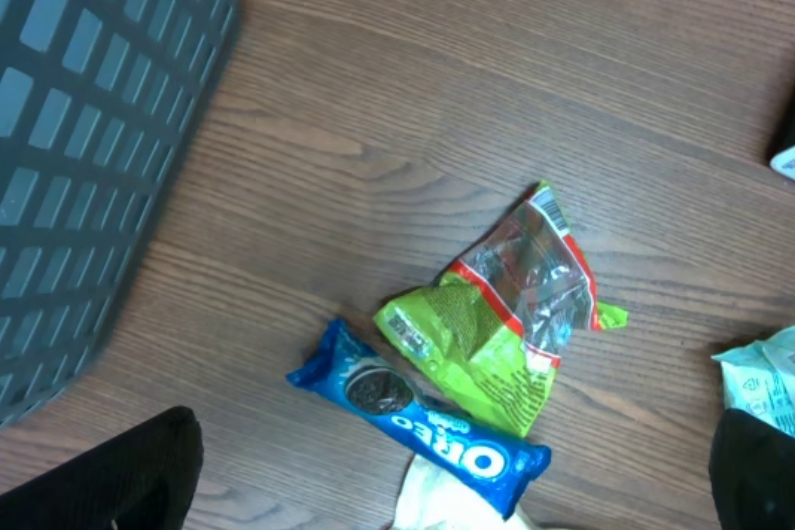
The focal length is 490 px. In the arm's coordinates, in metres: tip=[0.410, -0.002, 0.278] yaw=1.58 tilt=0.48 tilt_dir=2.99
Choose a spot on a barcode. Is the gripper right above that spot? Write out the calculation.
Barcode: at (544, 201)
Going straight down, the gripper lands at: (418, 318)
Error right in the image ≈ 0.092 m
Error up in the image ≈ 0.086 m
Image right, in the arm's axes = (cos(yaw), sin(yaw)) = (cos(1.58), sin(1.58)) = (-0.009, 1.000)
Image up, in the arm's axes = (-sin(yaw), cos(yaw)) = (-1.000, -0.009)
Move = error right * image right + error up * image up = 0.092 * (-0.009, 1.000) + 0.086 * (-1.000, -0.009) = (-0.087, 0.091) m
New position = tip + move = (0.410, -0.002) + (-0.087, 0.091) = (0.323, 0.089) m
Distance to move = sqrt((-0.087)^2 + 0.091^2) = 0.126 m
Lined up (within 0.02 m)? 0.126 >= 0.02, so no
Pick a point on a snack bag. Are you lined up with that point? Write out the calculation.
Snack bag: at (481, 328)
Going straight down, the gripper lands at: (418, 318)
Error right in the image ≈ 0.045 m
Error up in the image ≈ -0.006 m
Image right, in the arm's axes = (cos(yaw), sin(yaw)) = (cos(1.58), sin(1.58)) = (-0.009, 1.000)
Image up, in the arm's axes = (-sin(yaw), cos(yaw)) = (-1.000, -0.009)
Move = error right * image right + error up * image up = 0.045 * (-0.009, 1.000) + (-0.006) * (-1.000, -0.009) = (0.006, 0.045) m
New position = tip + move = (0.410, -0.002) + (0.006, 0.045) = (0.416, 0.043) m
Distance to move = sqrt(0.006^2 + 0.045^2) = 0.045 m
Lined up (within 0.02 m)? 0.045 >= 0.02, so no
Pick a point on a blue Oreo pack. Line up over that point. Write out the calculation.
Blue Oreo pack: at (492, 459)
Going straight down, the gripper lands at: (418, 318)
Error right in the image ≈ 0.052 m
Error up in the image ≈ -0.098 m
Image right, in the arm's axes = (cos(yaw), sin(yaw)) = (cos(1.58), sin(1.58)) = (-0.009, 1.000)
Image up, in the arm's axes = (-sin(yaw), cos(yaw)) = (-1.000, -0.009)
Move = error right * image right + error up * image up = 0.052 * (-0.009, 1.000) + (-0.098) * (-1.000, -0.009) = (0.098, 0.053) m
New position = tip + move = (0.410, -0.002) + (0.098, 0.053) = (0.508, 0.051) m
Distance to move = sqrt(0.098^2 + 0.053^2) = 0.111 m
Already lined up (within 0.02 m)? 0.111 >= 0.02, so no
